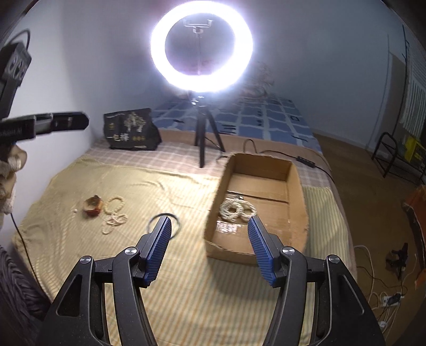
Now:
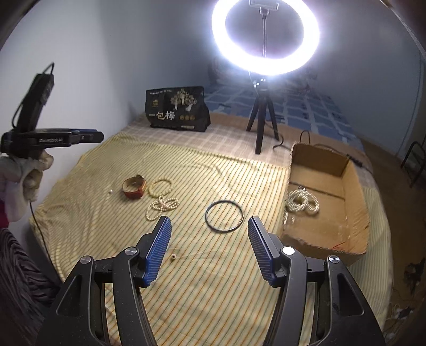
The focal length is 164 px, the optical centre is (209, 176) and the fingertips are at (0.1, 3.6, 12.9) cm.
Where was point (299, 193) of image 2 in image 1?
[233, 202]
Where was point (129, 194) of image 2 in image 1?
[89, 213]
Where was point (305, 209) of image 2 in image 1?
[240, 217]
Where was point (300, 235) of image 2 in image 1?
[233, 242]
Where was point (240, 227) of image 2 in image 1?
[176, 236]
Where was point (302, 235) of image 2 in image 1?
[235, 242]
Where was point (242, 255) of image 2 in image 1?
[177, 260]
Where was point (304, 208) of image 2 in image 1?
[239, 216]
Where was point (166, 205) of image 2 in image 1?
[117, 221]
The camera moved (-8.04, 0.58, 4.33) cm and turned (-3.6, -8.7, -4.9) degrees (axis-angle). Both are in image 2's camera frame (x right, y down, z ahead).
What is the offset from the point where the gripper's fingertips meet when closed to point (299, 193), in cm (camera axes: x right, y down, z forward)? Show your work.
Same point in image 1: (233, 202)
Lens distortion: too large to triangulate
Estimated depth ≈ 29.4 cm
Right of the camera ≈ 18.0 cm
Down from the camera ≈ 3.4 cm
From the fingertips = (right, down, depth) - fingertips = (18.0, 3.4, 29.4) - (0.1, 3.6, 12.9) = (17.9, -0.2, 16.5) cm
Between the fingers? no
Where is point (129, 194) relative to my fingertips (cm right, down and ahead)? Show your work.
Same point in image 1: (89, 213)
Lens distortion: too large to triangulate
Estimated depth ≈ 32.9 cm
Right of the camera ≈ -17.6 cm
Down from the camera ≈ 4.0 cm
From the fingertips = (right, down, depth) - fingertips = (-17.6, 4.0, 32.9) - (0.1, 3.6, 12.9) = (-17.7, 0.4, 20.0) cm
Between the fingers? no
